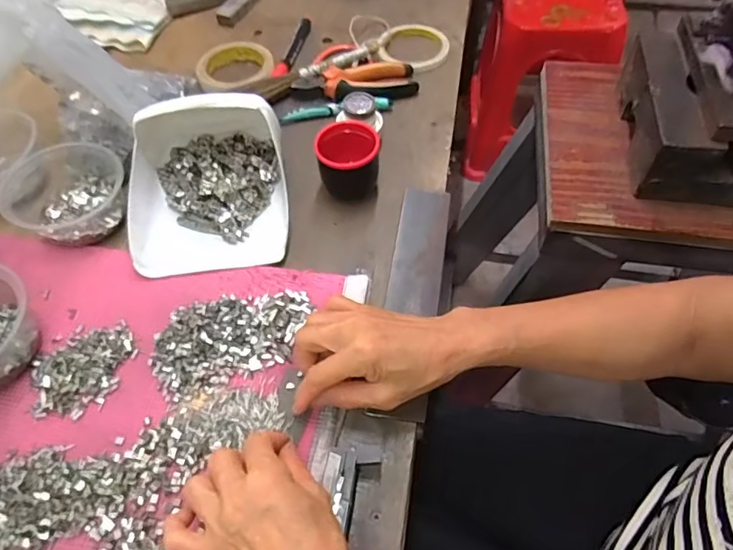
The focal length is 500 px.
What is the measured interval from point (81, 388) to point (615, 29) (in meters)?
1.280

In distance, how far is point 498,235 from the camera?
106.0 centimetres

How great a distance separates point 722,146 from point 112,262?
2.034 ft

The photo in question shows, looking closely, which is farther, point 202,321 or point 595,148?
point 595,148

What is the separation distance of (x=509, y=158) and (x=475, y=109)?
25.35 inches

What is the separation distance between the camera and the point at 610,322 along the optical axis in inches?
15.29

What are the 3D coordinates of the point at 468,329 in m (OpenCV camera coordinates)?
(0.077, 0.041, 0.384)

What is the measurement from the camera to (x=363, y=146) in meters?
0.525

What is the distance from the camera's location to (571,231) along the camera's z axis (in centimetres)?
56.8

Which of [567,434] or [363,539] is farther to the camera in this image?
[567,434]

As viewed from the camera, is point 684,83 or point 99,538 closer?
point 99,538

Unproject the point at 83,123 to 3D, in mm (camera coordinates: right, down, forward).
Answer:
(-304, -163, 546)

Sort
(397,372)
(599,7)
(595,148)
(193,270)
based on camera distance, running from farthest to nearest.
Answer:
1. (599,7)
2. (595,148)
3. (193,270)
4. (397,372)

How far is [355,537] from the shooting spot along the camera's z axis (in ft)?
1.198

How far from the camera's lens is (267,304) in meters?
0.456

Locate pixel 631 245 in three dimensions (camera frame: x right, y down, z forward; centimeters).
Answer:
(30.2, -3.4, 57.1)

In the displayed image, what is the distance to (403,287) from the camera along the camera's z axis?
472 millimetres

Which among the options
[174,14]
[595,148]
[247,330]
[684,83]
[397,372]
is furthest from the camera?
[174,14]

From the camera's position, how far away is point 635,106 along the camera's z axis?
1.941 ft

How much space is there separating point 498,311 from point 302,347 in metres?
0.156

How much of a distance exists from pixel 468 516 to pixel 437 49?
0.578m

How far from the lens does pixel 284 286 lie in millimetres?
471

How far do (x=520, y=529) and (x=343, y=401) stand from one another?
0.287 meters
